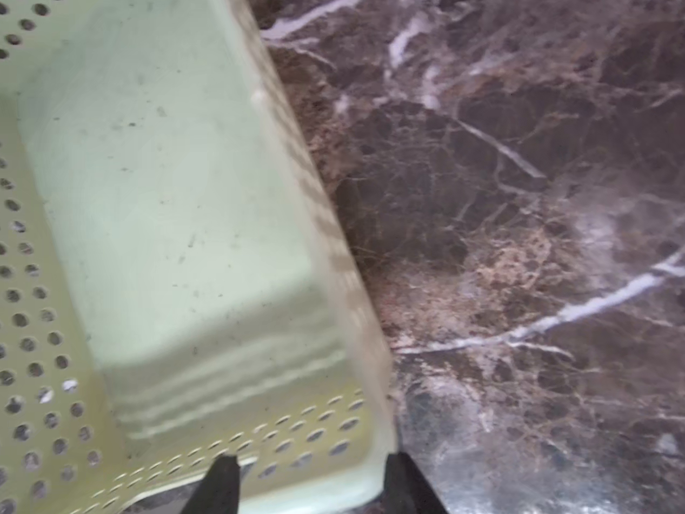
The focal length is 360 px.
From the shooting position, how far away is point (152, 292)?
21.9 centimetres

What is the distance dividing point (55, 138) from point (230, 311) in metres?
0.176

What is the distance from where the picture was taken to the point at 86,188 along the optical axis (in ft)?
0.759

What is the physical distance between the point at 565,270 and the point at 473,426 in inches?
3.10

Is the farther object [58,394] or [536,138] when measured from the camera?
[58,394]

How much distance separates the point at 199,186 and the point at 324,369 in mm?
123

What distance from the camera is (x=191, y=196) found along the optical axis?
21.2cm

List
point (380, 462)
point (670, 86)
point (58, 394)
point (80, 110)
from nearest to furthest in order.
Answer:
point (380, 462) < point (670, 86) < point (58, 394) < point (80, 110)

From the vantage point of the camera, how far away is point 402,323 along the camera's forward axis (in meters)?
0.186

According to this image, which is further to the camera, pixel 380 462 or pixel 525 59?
pixel 525 59

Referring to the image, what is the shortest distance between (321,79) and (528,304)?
0.477 ft

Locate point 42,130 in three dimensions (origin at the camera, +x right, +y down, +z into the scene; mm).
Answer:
(-214, -84, 240)

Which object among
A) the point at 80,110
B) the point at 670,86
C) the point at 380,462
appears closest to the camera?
the point at 380,462

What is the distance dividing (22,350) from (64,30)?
0.196 metres

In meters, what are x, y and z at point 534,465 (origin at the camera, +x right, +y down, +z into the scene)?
(0.087, 0.089, 0.173)

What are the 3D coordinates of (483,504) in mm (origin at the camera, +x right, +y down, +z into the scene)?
(67, 111, 178)

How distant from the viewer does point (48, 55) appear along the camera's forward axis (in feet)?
0.775

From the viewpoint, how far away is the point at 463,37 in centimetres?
17.9

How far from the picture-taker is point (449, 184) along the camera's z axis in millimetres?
181

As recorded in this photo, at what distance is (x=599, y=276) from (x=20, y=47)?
0.355 m

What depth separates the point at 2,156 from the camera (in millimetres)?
227

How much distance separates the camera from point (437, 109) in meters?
0.182

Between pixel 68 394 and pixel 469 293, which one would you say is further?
pixel 68 394
